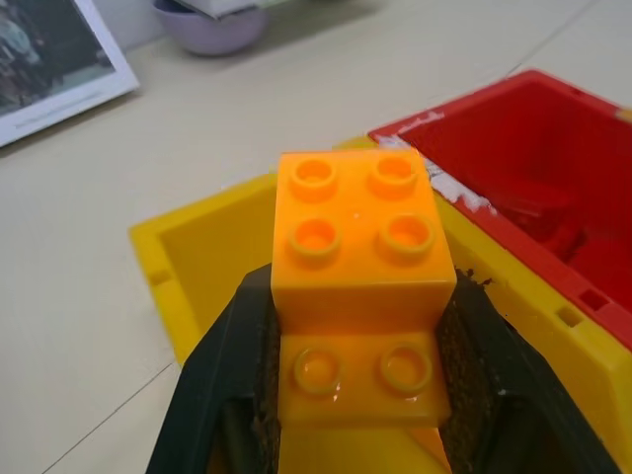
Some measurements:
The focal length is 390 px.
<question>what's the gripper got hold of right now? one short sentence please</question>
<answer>it's holding an orange toy brick piece with round studs.</answer>
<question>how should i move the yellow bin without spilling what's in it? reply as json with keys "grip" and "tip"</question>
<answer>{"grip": "hold the rim on two opposite sides", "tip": "lift slowly and keep it level"}</answer>
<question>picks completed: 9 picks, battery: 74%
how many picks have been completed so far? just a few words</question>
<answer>9 picks</answer>
<question>Work out how far the spot located at (355,268) is from the camera's viewpoint. Tell me briefly.</question>
<answer>It's roughly 7.3 cm from the lens.</answer>
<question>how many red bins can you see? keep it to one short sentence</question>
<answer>there is one red bin.</answer>
<question>How far is the point at (123,110) from where the picture was taken? Tell me briefly.</question>
<answer>Maybe 40.0 cm.</answer>
<question>Please report the distance between the lens and the point at (573,45). Tell me briefly.</question>
<answer>That's 42.5 cm.</answer>
